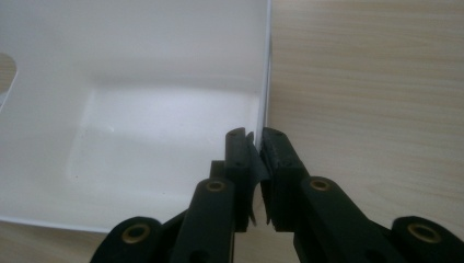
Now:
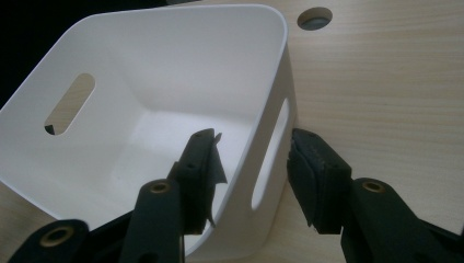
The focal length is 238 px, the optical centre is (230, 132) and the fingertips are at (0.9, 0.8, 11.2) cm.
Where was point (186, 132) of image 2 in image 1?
[147, 109]
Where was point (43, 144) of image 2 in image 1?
out of view
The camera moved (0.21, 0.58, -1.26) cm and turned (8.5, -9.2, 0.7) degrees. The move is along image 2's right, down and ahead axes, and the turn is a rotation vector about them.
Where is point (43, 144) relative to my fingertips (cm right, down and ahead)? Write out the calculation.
Match in image 1: out of view, so can't triangulate
Depth ≈ 25.8 cm
Right of the camera ≈ -20.6 cm
Down from the camera ≈ 1.3 cm
From the fingertips = (right, down, depth) - fingertips = (-20.6, 1.3, 25.8) - (0.9, 0.8, 11.2) = (-21.5, 0.5, 14.6) cm
Between the fingers? no
